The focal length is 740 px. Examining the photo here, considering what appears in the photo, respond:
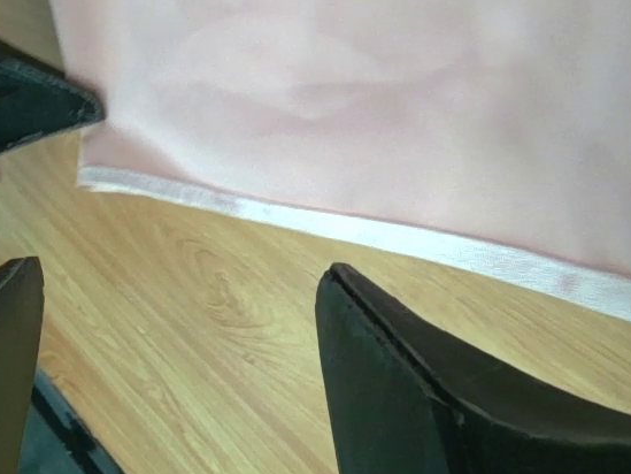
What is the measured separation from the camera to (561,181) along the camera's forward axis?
0.603 ft

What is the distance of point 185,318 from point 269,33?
0.442 ft

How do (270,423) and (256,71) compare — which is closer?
(256,71)

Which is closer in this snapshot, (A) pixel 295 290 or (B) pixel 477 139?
(B) pixel 477 139

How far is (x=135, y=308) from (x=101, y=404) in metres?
0.087

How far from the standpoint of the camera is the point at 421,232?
0.216m

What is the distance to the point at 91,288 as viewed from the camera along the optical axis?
365mm

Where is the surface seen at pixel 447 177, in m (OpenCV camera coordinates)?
(0.033, -0.016, 0.204)

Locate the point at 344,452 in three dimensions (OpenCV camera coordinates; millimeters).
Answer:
(4, 35, 127)

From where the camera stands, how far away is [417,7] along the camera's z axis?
0.633 ft

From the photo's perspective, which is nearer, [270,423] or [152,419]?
[270,423]

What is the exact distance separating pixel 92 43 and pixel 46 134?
0.141 feet

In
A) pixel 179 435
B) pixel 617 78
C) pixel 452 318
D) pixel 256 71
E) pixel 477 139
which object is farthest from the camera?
pixel 179 435

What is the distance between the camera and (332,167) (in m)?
0.230

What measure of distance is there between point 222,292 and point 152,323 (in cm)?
6.1

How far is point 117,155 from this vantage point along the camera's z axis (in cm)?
30.9

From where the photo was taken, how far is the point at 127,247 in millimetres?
327

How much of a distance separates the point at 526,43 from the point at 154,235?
18.0 cm

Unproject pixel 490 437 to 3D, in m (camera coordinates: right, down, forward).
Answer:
(0.015, 0.017, 0.070)

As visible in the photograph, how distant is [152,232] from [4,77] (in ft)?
0.291

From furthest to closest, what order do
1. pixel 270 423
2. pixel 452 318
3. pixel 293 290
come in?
pixel 270 423 → pixel 293 290 → pixel 452 318

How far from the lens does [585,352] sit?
0.637ft

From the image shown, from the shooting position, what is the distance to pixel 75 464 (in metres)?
0.444
